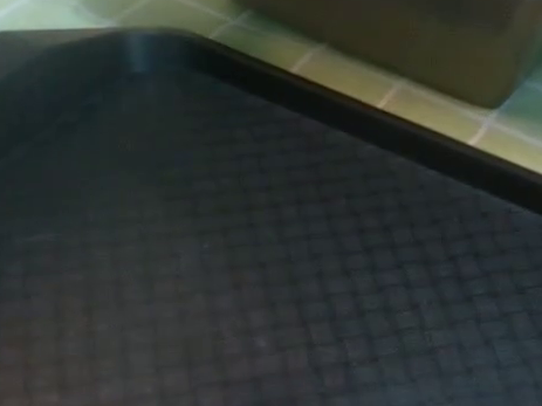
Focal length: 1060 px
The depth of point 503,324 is thirty-nine centimetres.
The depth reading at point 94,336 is thirty-nine centimetres.
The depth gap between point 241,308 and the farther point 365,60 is twelve centimetres.
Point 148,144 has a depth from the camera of forty-seven centimetres.
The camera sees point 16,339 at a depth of thirty-nine centimetres.
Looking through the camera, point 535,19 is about forty-three centimetres away.
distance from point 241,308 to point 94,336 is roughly five centimetres
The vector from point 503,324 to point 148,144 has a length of eighteen centimetres.
